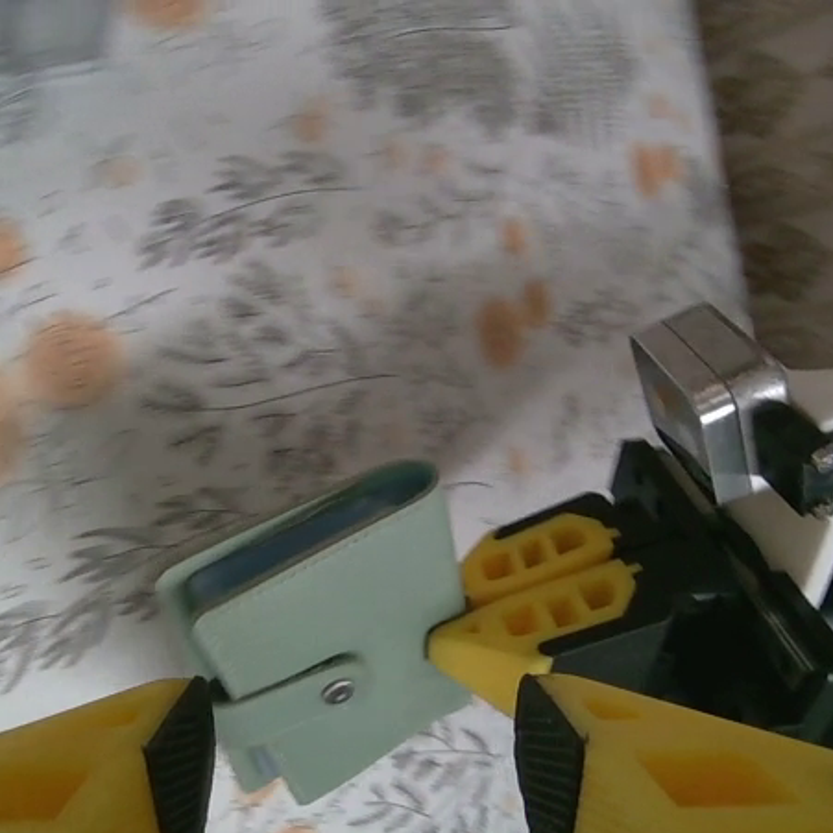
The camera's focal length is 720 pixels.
Sideways direction to move the gripper toward the dark blue strip? left
Quick check: is the wallet to the right of the end effector? Nope.
Is the gripper's fingertip position short of the dark blue strip after moving 20 cm forward? Nope.
